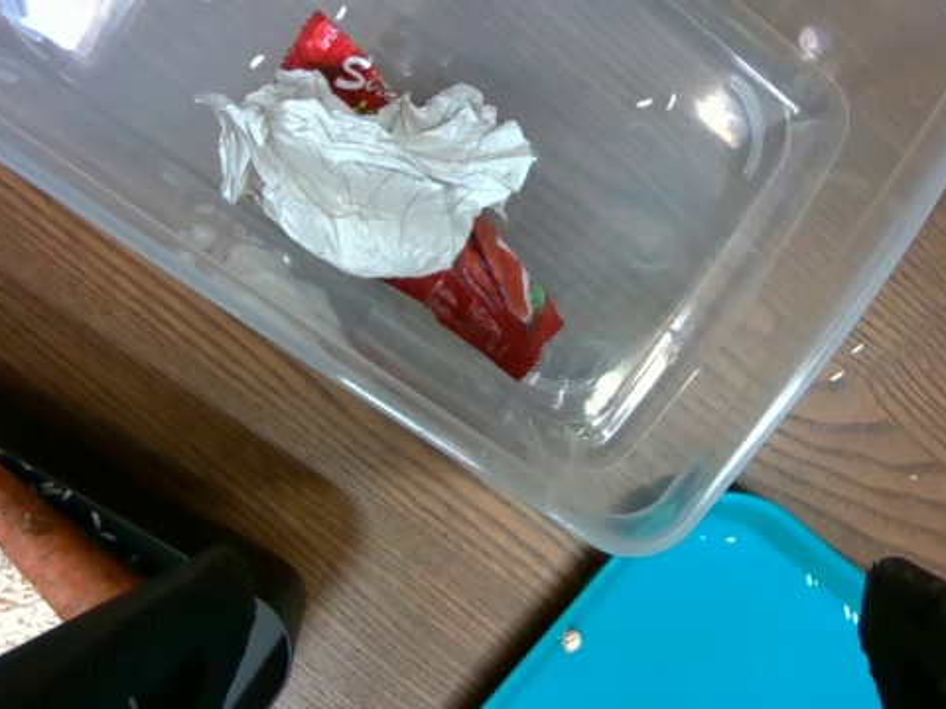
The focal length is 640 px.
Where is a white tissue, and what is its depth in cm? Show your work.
Location: (381, 184)
Edges: (221, 163), (518, 190)
Size in the image = sqrt((518 - 221)^2 + (190 - 163)^2) = 298 px
Physical size: about 9.5 cm
Depth = focal length * physical size / size in the image = 640 * 9.5 / 298 = 20.4 cm
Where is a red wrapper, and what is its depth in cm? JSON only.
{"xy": [485, 298], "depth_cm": 22.8}
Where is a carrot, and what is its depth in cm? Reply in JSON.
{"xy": [77, 578], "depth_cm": 22.8}
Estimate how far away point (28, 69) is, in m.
0.23
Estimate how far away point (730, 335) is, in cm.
27.0
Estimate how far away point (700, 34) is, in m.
0.26
